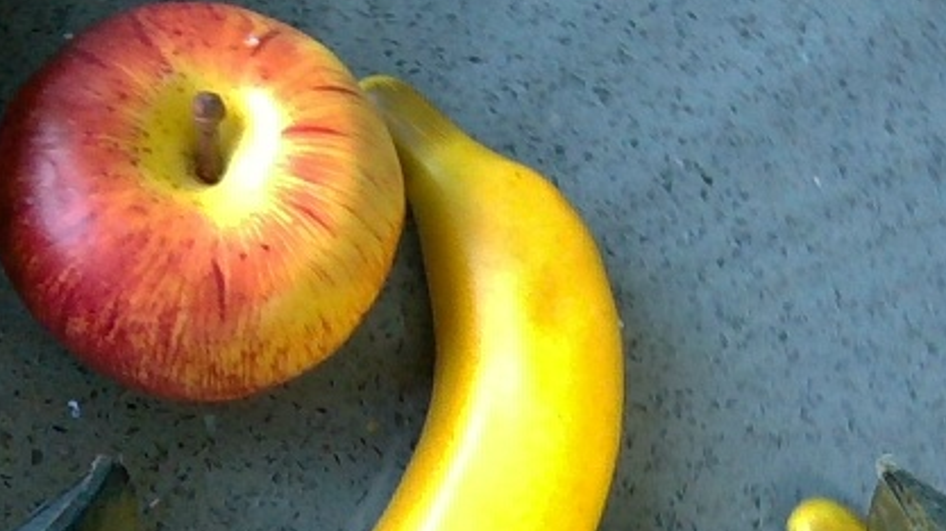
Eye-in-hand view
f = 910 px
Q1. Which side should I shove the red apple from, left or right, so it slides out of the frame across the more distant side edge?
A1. Left

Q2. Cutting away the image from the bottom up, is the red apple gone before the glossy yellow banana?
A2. No

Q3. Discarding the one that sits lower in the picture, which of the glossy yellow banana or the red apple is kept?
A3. The red apple

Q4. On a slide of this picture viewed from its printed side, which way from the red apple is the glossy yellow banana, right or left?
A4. Right

